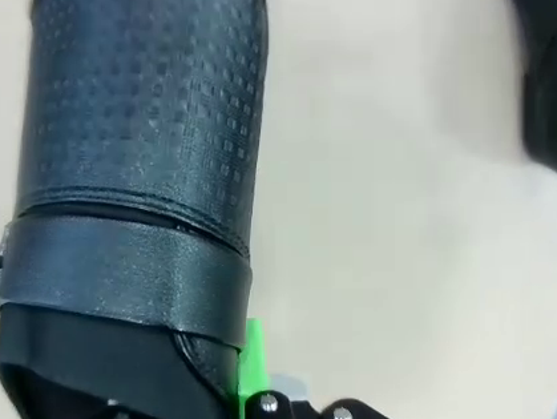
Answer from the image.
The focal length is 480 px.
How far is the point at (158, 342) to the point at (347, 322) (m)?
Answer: Approximately 0.304 metres.
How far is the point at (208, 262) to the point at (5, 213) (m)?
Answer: Approximately 0.287 metres.
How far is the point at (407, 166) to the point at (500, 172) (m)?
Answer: Approximately 0.086 metres.
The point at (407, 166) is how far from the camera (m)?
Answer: Approximately 0.351 metres.
